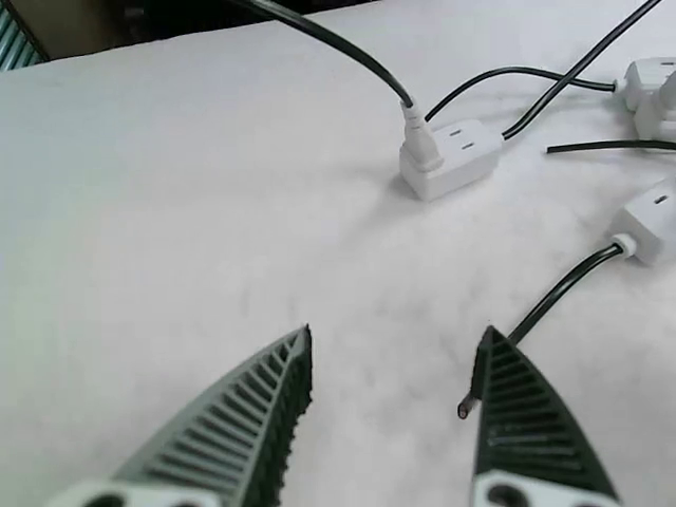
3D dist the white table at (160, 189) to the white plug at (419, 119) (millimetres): 166
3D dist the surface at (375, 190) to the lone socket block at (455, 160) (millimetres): 48
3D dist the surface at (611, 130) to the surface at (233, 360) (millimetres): 245
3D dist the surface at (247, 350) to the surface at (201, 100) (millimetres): 208
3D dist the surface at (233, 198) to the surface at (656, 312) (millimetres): 222
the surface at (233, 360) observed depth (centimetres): 21.9
